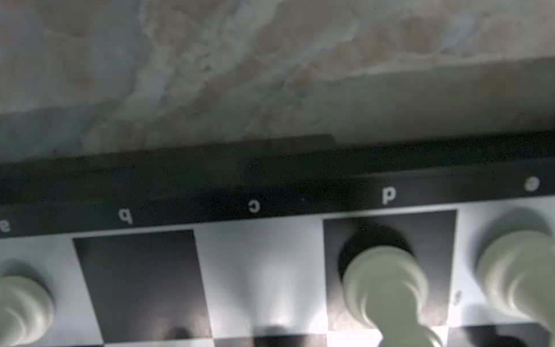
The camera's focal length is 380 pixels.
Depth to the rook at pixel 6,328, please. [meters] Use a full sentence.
The distance from the camera to the rook at pixel 6,328 is 0.089 m.
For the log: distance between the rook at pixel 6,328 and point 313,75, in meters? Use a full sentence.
The real-world distance between the rook at pixel 6,328 and point 313,75 is approximately 0.095 m.
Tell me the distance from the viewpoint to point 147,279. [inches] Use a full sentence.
Point 147,279 is at a depth of 3.9 in.
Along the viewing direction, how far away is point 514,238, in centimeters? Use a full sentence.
Point 514,238 lies at roughly 8.9 cm from the camera.
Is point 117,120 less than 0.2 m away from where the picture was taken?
yes
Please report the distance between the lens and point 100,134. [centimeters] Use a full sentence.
The estimated depth of point 100,134 from the camera is 10.5 cm.
